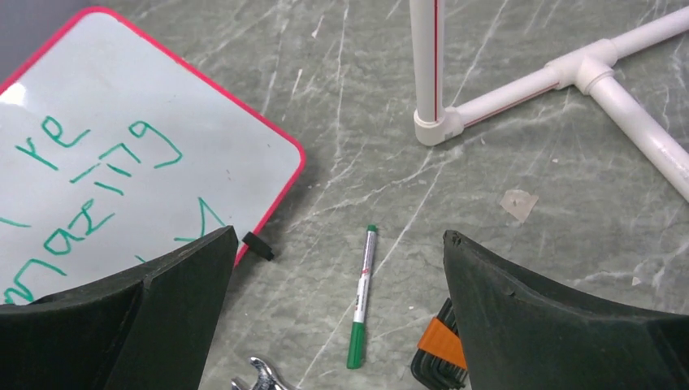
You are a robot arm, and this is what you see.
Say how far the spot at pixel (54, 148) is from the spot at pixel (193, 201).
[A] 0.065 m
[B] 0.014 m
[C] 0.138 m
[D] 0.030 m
C
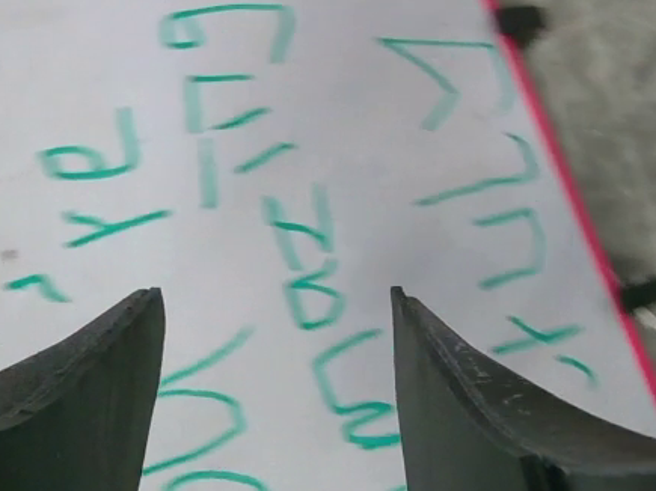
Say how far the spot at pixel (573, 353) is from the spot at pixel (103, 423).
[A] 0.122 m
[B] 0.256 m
B
